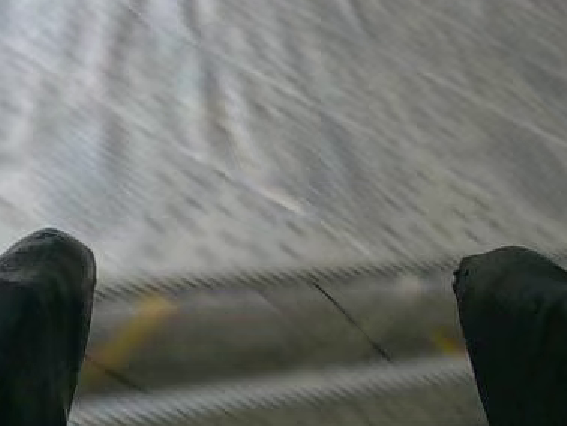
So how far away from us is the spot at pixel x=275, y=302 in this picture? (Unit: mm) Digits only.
324
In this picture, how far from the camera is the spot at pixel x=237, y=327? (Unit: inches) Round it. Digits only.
13
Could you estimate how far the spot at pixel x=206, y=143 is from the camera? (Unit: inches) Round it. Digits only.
15
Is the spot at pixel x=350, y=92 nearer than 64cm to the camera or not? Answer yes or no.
Yes.
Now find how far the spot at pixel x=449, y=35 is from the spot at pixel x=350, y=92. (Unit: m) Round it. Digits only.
0.15
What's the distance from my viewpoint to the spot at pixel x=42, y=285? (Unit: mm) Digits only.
75
